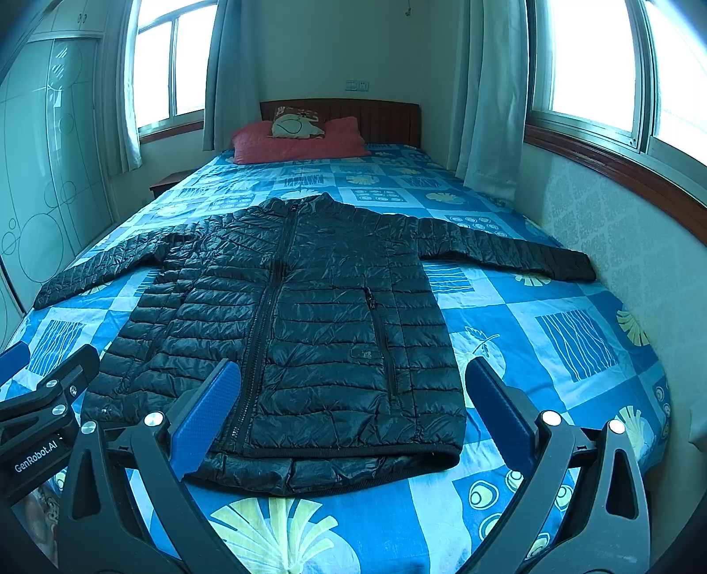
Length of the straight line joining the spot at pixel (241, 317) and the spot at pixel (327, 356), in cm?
13.5 centimeters.
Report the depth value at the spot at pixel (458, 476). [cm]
20.1 centimeters.
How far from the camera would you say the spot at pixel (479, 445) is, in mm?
226 millimeters.
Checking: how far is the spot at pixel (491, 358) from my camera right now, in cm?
33.2 centimeters.
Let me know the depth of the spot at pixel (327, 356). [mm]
303 millimeters.
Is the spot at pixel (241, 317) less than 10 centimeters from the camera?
No.
